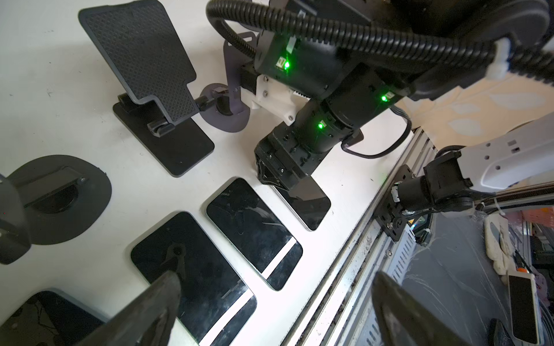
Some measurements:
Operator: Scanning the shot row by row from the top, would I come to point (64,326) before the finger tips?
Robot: no
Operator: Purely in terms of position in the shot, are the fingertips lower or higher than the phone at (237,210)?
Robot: lower
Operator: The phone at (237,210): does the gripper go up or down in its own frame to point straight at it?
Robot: down
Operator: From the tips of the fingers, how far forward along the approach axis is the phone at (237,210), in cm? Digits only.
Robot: 15.5
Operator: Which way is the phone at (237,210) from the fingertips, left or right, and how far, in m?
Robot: left by 0.051
